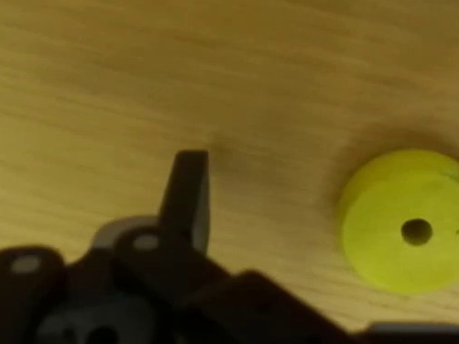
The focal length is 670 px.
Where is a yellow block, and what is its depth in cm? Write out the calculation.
Pixel: (413, 215)
Edge pixels: (409, 149), (420, 292)
Size in pixels = √((420 - 409)² + (292 - 149)²) = 143 px
Actual size ≈ 3.6 cm
Distance from the camera = focal length · actual size / size in pixels = 670 · 3.6 / 143 = 16.9 cm
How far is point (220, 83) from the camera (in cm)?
16.0
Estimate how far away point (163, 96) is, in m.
0.162
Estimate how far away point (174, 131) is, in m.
0.165
